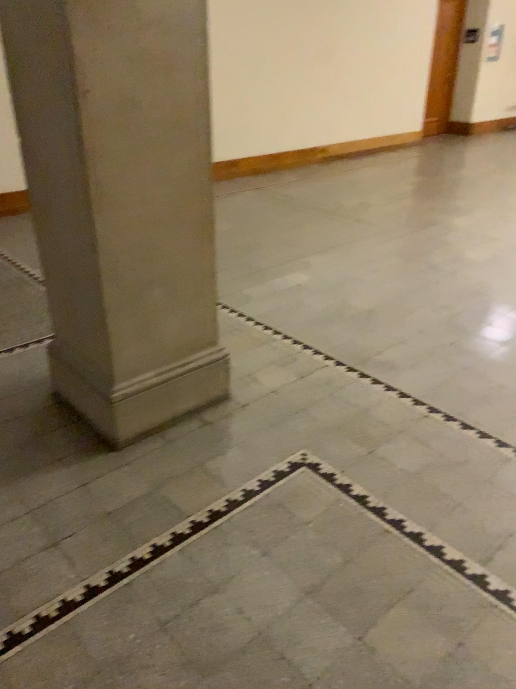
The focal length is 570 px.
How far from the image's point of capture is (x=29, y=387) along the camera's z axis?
275 cm

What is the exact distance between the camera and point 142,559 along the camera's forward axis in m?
1.83

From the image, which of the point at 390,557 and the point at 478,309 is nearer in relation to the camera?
the point at 390,557

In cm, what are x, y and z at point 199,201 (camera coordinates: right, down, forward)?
(-22, -52, 220)

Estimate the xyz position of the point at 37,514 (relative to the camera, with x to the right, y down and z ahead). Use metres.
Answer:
(-0.78, 0.63, 2.01)

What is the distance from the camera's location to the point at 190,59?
1947 millimetres

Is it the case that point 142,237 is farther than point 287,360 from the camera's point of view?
No

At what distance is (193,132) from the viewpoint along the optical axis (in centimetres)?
207

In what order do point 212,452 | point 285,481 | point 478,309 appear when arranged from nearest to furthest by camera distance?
point 285,481, point 212,452, point 478,309

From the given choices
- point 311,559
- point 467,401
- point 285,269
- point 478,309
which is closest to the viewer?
point 311,559

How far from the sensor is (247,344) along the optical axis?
316cm

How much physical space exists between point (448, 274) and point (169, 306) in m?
2.55

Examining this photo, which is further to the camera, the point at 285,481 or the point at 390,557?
the point at 285,481

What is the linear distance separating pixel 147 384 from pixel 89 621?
95 cm

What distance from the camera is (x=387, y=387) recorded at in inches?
109

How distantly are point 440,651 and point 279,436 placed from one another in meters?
1.06

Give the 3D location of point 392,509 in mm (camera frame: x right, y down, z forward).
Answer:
(486, 616, 2045)

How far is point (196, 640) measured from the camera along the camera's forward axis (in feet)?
5.24

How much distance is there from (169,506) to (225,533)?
0.25m

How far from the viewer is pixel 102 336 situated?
7.26 ft

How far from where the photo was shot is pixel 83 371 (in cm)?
253

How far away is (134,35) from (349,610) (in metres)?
1.88

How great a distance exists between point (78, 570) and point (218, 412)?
3.15ft
